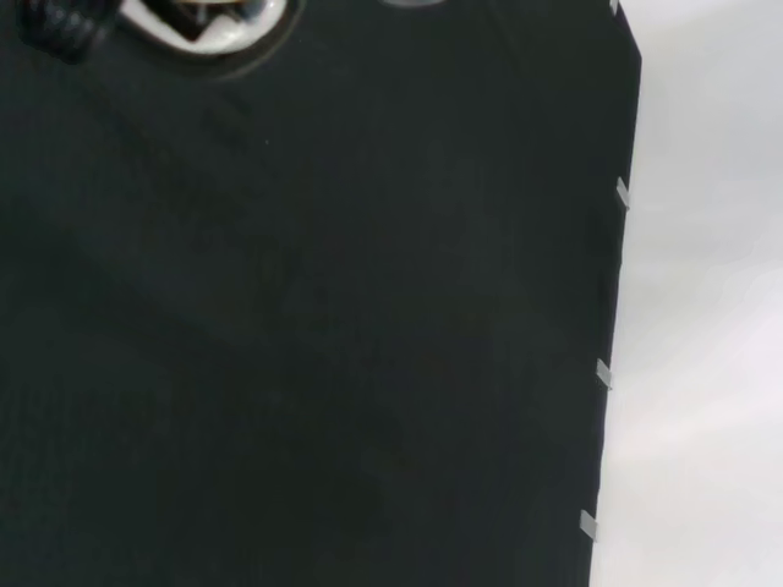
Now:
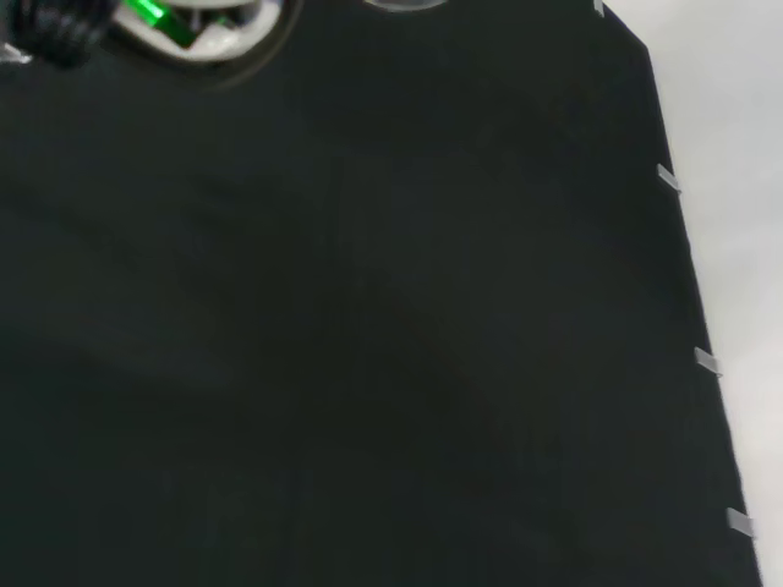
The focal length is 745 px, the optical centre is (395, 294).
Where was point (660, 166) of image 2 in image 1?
[619, 180]
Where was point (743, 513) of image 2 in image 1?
[592, 516]
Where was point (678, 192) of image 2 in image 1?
[626, 209]
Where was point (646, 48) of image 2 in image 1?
[641, 58]
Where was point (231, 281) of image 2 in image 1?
[225, 194]
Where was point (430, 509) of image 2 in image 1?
[346, 460]
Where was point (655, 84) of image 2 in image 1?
[638, 97]
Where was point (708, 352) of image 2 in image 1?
[607, 366]
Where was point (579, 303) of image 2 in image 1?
[519, 295]
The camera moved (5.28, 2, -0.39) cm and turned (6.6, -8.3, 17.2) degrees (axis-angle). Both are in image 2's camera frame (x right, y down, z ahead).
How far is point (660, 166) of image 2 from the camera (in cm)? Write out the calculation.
Same point in image 1: (619, 180)
Lens distortion: small
With the camera's turn undone = (619, 180) rotated by (-6.6, 8.3, -17.2) degrees = (703, 182)
Disparity in x = 703 - 660 = 43 px
Pixels from centre = 703 - 395 = 308 px
Depth = (focal length * move right - pixels from centre * move ahead) / disparity = (745 * 5.28 - 308 * (-0.39)) / 43 = (3933.6 - (-120.12)) / 43 = 4053.72 / 43 = 94.3 cm
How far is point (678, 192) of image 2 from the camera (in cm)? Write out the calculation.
Same point in image 1: (626, 209)
Lens distortion: small
With the camera's turn undone = (626, 209) rotated by (-6.6, 8.3, -17.2) degrees = (721, 208)
Disparity in x = 721 - 678 = 43 px
Pixels from centre = 721 - 395 = 326 px
Depth = (focal length * move right - pixels from centre * move ahead) / disparity = (745 * 5.28 - 326 * (-0.39)) / 43 = (3933.6 - (-127.14)) / 43 = 4060.74 / 43 = 94.4 cm
